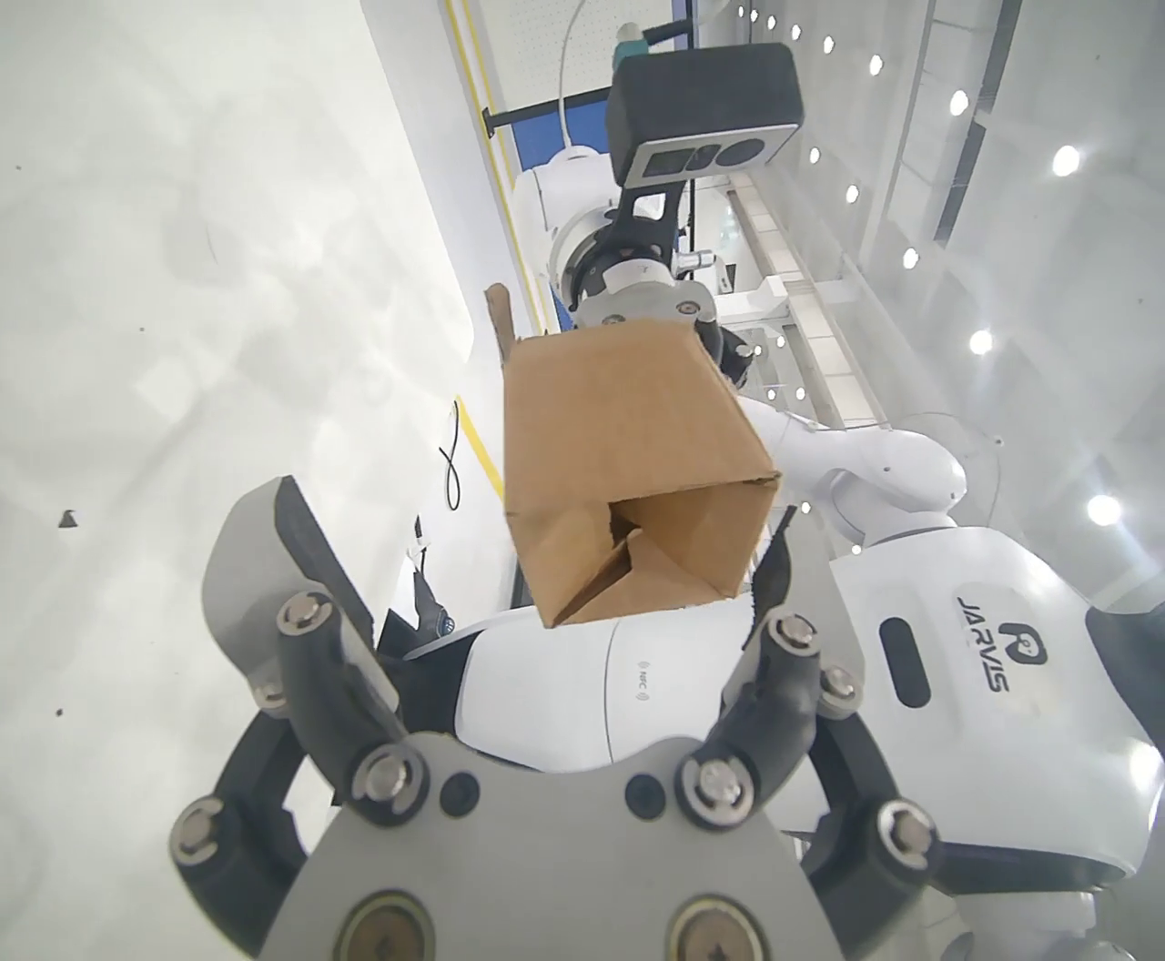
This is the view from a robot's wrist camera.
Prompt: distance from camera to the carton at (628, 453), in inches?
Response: Approximately 5.3 inches.

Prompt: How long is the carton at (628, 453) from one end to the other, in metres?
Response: I'd guess 0.120 metres.

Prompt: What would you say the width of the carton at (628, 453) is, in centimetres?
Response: 7.9 centimetres

